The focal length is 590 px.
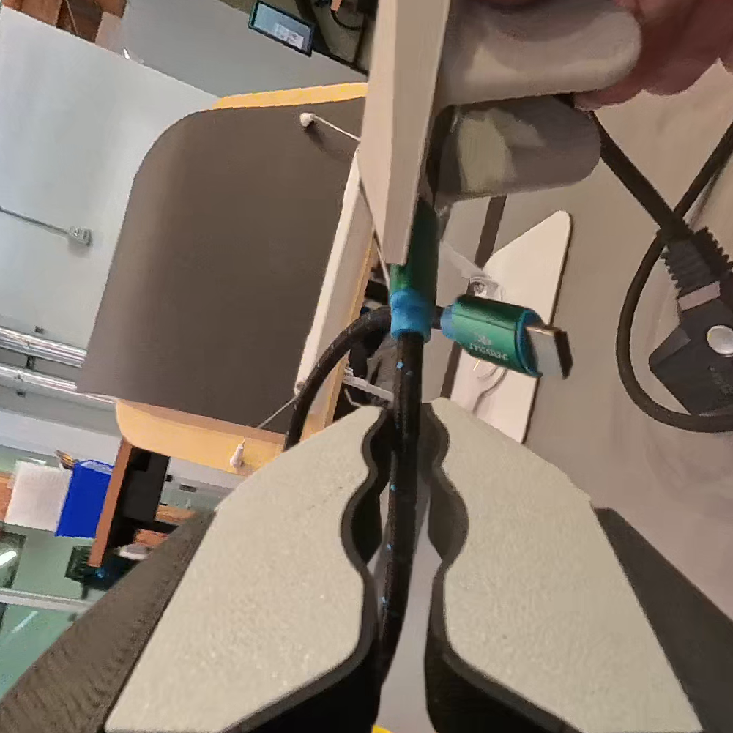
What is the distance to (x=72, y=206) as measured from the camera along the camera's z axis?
15.267ft

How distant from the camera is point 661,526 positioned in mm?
298

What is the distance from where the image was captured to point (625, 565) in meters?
0.078

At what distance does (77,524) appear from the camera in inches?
66.32

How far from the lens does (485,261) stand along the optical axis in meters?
0.673

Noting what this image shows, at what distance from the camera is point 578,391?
16.40 inches

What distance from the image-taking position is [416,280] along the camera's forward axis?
14.5cm

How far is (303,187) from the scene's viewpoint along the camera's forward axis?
0.530 m

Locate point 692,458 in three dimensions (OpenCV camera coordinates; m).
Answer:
(0.173, 0.050, 0.295)

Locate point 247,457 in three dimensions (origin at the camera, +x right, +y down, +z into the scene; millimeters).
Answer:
(-95, 78, 482)

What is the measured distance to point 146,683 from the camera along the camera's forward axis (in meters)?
0.065
